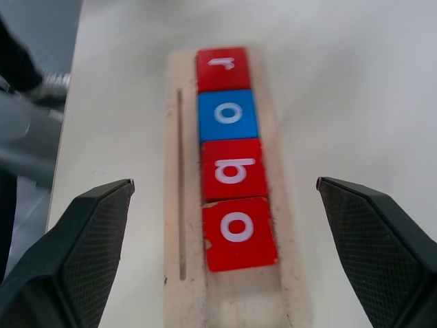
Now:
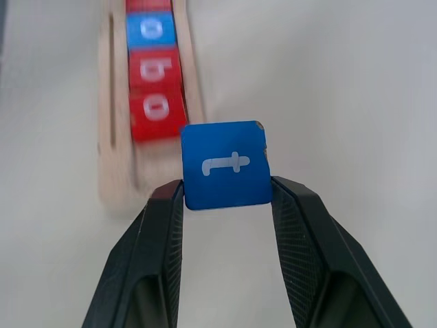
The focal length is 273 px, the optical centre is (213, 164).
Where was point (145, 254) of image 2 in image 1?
on the gripper
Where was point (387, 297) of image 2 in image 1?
on the gripper
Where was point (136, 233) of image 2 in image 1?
on the gripper
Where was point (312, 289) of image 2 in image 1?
on the gripper
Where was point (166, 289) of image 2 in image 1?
on the gripper
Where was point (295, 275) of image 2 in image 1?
on the gripper
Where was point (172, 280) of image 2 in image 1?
on the gripper
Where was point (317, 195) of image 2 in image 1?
on the gripper
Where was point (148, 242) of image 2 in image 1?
on the gripper
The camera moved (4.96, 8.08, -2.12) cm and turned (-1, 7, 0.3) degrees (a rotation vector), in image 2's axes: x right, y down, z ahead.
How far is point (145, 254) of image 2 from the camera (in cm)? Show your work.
Match in image 1: it moves with the camera, so can't triangulate
Estimated depth ~ 6.1 cm
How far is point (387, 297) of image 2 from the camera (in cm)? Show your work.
Match in image 1: it moves with the camera, so can't triangulate
Estimated depth ~ 5.5 cm
